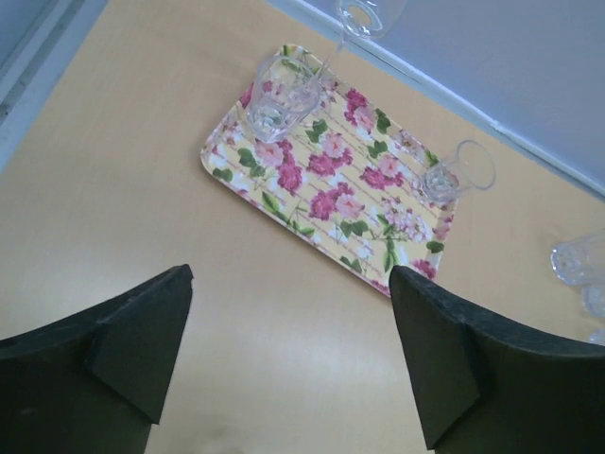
Looking down the gripper's axis, the fingertips are behind the flowered tray at [338, 183] by 0.230m.
Horizontally, the flowered tray at [338, 183] is offset from the gripper to the right.
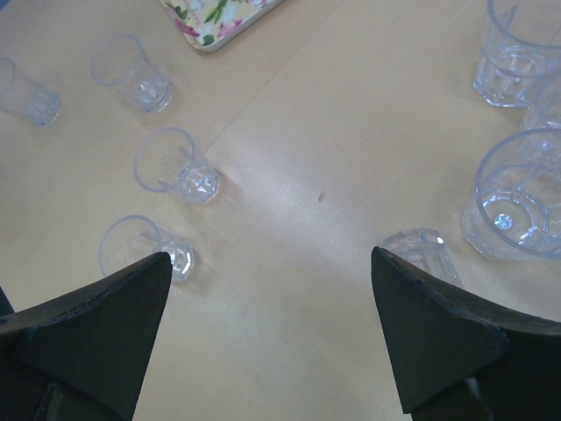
Looking down the gripper's axis, the fingertips are behind the flowered tray at [209, 22] by 0.385m.
Horizontally, the flowered tray at [209, 22] is offset from the gripper to the left.
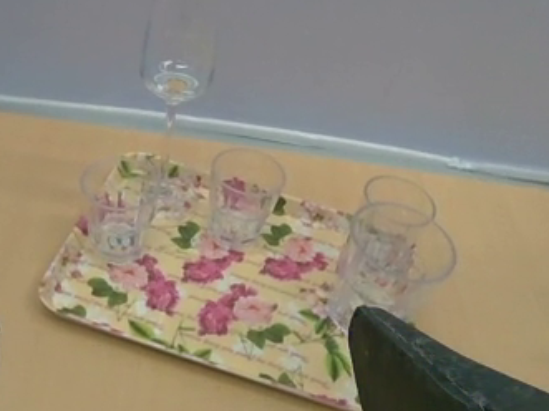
Looking down the gripper's axis, the fingertips are behind the flowered tray at [244, 314] by 0.211m.
Horizontally, the flowered tray at [244, 314] is offset from the gripper to the right.
